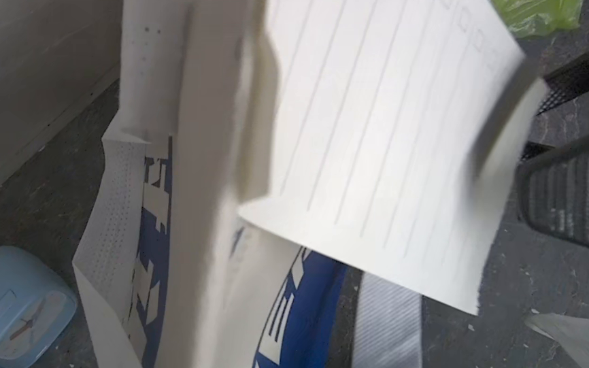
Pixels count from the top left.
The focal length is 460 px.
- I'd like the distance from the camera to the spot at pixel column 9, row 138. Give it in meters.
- 0.495 m
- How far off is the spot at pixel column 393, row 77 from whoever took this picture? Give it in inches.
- 4.2 in
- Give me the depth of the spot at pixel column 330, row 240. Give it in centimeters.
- 10.1 cm
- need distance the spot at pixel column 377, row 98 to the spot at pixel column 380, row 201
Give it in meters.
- 0.022 m
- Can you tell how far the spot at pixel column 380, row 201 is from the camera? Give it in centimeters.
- 11.3 cm
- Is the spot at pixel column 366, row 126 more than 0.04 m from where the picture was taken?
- yep
